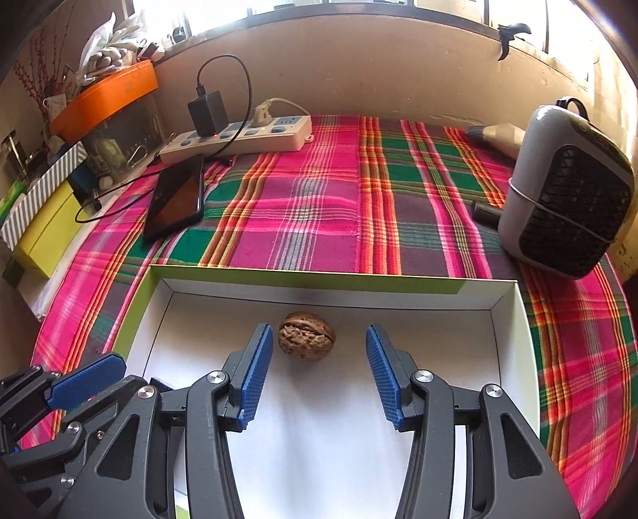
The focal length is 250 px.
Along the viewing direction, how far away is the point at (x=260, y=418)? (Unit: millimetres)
Roughly 116 mm.
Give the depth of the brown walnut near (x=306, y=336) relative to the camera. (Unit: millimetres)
Roughly 119 mm.
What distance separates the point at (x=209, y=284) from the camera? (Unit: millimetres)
Roughly 152 mm.
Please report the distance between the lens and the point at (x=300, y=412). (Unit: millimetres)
Roughly 117 mm.
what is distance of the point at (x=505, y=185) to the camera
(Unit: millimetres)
Roughly 223 mm.
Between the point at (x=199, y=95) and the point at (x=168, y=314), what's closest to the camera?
The point at (x=168, y=314).
